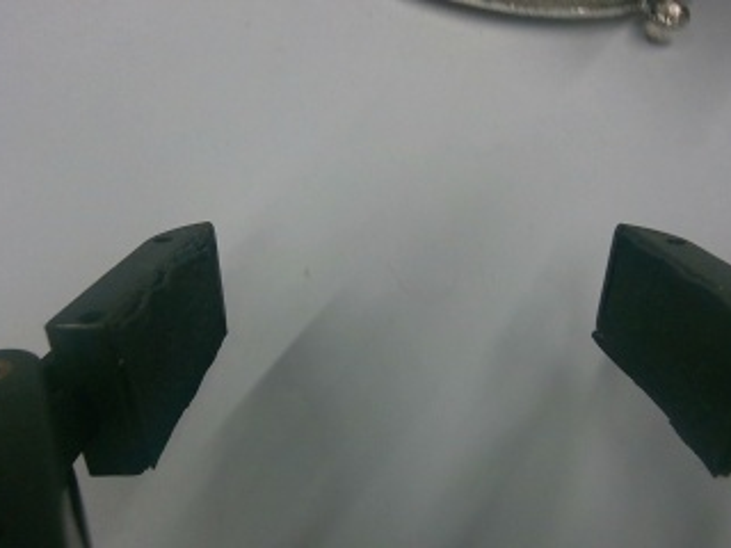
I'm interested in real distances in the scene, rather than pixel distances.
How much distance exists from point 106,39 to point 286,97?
0.240 ft

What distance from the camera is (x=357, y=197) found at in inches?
5.35

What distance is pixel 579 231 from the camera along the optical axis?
0.126 meters

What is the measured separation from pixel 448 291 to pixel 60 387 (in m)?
0.082

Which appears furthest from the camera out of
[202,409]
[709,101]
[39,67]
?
[39,67]

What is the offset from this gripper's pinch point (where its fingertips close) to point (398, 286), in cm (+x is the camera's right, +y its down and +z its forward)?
(0.0, 0.8, 1.5)

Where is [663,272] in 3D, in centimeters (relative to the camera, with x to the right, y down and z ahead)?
(4.9, 0.0, 7.9)

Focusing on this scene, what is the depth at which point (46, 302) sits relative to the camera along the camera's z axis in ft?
0.415

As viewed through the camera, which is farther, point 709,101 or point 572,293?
point 709,101

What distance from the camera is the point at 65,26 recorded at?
17.9 centimetres

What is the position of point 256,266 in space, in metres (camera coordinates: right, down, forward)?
(-0.028, -0.002, 0.128)

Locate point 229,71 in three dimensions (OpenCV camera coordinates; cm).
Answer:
(-4.4, -6.6, 16.3)

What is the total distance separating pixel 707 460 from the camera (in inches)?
2.81

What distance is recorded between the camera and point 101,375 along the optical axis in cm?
6.8

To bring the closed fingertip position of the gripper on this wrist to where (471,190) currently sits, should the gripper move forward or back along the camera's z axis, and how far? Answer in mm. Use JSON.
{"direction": "forward", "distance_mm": 27}

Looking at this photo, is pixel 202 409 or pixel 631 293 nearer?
pixel 631 293

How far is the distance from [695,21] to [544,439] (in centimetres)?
15.0

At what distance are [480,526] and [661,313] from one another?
53mm

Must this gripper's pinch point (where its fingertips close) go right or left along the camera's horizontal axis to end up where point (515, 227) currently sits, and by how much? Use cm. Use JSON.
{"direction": "right", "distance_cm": 3.1}

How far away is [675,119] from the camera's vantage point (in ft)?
0.463

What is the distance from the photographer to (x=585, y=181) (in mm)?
133

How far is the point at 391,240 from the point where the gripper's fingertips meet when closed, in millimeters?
22

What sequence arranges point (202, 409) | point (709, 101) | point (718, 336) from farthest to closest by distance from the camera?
point (709, 101) > point (202, 409) > point (718, 336)

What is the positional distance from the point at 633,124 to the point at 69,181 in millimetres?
164

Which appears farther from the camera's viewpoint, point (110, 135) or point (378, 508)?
point (110, 135)

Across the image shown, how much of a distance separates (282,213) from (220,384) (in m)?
0.048

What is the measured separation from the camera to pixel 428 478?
0.101 meters
